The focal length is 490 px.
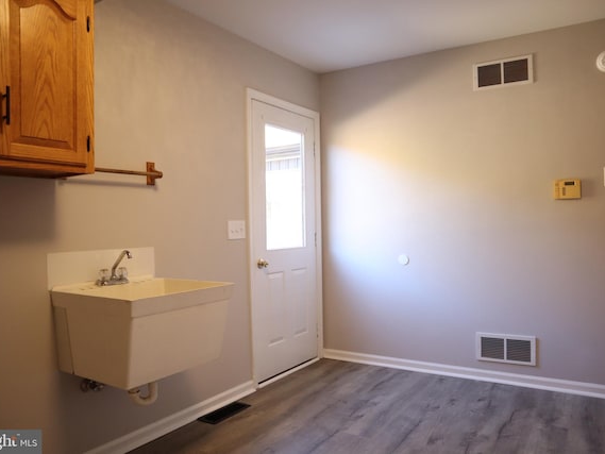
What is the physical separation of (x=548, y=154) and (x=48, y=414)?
3.26 m

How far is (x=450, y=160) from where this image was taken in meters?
3.60

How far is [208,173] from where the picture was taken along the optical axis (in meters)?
3.03

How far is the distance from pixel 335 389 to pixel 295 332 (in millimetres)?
629

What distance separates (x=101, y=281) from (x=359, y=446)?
1.54 meters

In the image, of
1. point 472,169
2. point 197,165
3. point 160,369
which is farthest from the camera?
point 472,169

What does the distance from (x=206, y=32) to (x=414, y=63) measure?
5.30ft

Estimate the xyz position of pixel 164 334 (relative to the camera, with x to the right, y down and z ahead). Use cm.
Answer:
(-58, 45, 207)

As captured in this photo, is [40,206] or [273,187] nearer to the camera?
[40,206]

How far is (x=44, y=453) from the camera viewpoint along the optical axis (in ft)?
7.04

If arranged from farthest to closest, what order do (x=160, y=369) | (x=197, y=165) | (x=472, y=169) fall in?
(x=472, y=169) > (x=197, y=165) > (x=160, y=369)

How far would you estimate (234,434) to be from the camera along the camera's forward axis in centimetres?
267

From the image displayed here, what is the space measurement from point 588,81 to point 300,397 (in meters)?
2.79

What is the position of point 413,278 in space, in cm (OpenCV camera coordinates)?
(85, 39, 376)

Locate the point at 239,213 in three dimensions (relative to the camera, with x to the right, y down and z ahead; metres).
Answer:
(-0.42, -0.09, 3.26)

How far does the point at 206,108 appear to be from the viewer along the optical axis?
302 cm

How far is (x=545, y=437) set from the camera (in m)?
2.55

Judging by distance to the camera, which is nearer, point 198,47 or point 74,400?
point 74,400

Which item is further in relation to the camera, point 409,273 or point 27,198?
point 409,273

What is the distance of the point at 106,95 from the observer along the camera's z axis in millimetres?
2434

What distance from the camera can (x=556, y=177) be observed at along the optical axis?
3241 millimetres

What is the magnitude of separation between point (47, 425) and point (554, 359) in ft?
9.91

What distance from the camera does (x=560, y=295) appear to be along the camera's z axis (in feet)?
10.6
